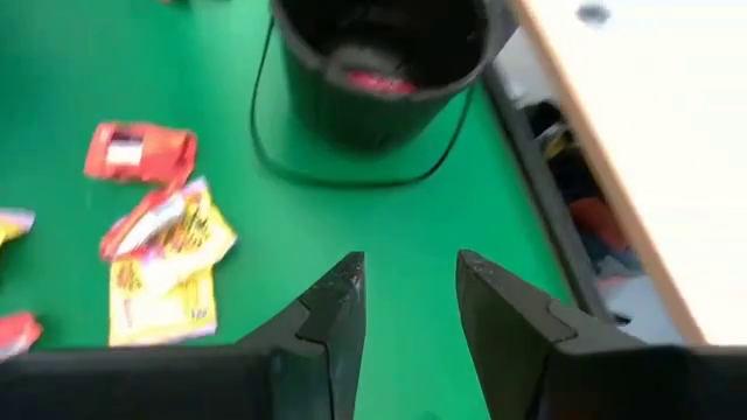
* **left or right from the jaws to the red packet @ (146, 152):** left
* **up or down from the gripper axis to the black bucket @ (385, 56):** up
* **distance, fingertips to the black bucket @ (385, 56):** 35.4 cm
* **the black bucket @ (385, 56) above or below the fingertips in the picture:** above
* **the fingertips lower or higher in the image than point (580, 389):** higher
